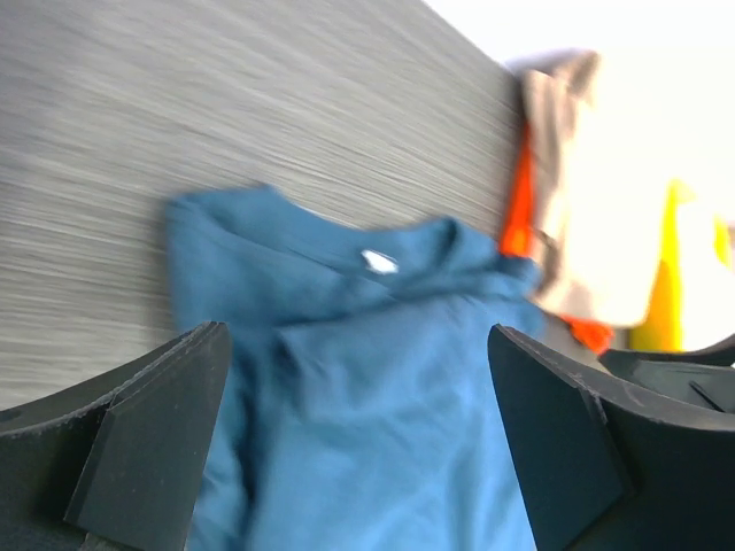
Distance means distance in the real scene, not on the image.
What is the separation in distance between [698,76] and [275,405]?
0.470 m

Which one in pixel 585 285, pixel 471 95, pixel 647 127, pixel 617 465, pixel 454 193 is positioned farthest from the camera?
pixel 647 127

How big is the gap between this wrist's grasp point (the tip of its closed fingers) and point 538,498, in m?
0.070

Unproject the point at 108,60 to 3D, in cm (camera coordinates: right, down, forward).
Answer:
(-12.3, -10.3, 21.1)

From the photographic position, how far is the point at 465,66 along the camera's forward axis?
15.49 inches

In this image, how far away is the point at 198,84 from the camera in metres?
0.238

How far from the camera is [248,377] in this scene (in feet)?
0.728

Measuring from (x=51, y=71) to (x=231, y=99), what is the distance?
0.274 feet

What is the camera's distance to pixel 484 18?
37.0 centimetres

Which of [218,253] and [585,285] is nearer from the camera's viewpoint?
[218,253]

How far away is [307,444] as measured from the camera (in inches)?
8.72

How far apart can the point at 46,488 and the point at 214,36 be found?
0.247 meters

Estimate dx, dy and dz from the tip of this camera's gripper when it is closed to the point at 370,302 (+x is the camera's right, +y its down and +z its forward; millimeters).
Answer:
(4, -3, 126)

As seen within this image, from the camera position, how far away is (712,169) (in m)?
0.578

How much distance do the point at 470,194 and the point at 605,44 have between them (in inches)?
6.91

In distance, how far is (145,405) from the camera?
0.301 feet

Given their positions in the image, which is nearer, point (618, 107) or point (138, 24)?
point (138, 24)

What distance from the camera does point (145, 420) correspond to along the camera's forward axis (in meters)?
0.092

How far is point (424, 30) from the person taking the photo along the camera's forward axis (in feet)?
1.186

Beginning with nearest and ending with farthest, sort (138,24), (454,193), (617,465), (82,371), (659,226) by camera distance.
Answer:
(617,465) → (82,371) → (138,24) → (454,193) → (659,226)

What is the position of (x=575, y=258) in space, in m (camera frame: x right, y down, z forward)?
(0.186, -0.017, 0.404)

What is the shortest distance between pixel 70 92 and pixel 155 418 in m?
0.177

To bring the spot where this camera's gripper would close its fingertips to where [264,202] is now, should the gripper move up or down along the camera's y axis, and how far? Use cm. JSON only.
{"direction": "up", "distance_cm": 6.0}

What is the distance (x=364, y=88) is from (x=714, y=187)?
0.580m

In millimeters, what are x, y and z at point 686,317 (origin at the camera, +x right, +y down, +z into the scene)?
(388, 48, 545)

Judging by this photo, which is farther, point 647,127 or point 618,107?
point 647,127

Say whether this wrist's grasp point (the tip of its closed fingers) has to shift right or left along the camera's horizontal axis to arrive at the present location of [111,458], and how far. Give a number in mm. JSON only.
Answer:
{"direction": "left", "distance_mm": 43}
